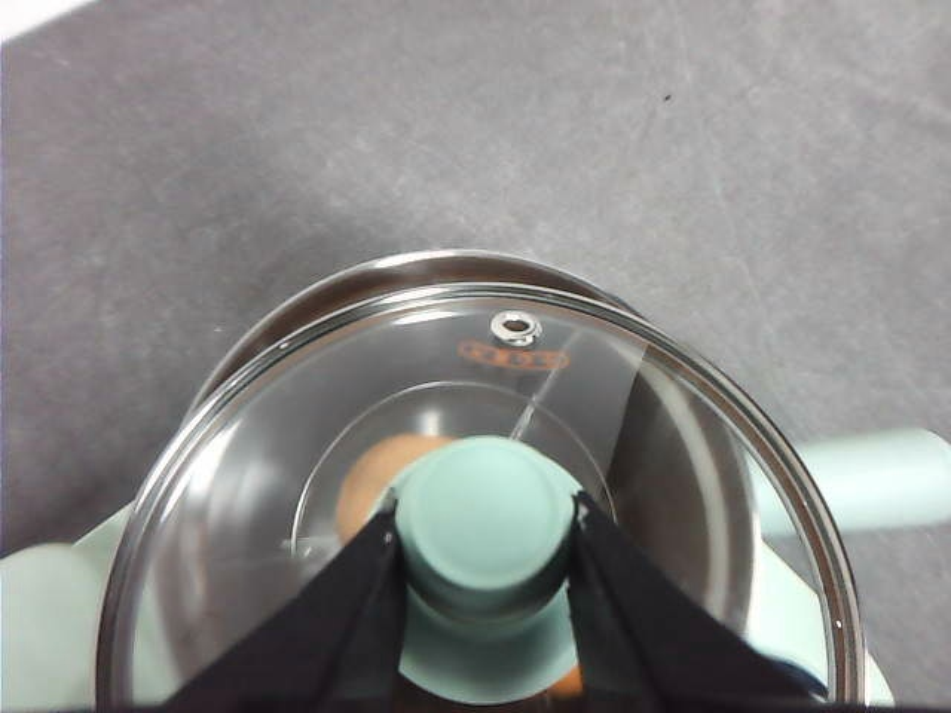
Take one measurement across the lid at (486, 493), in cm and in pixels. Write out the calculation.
True size ≈ 15.5 cm
Edges: (140, 493), (815, 493)
Apparent size = 815 - 140 = 675 px
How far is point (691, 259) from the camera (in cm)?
38.1
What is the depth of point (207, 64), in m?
0.411
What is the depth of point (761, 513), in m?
0.160
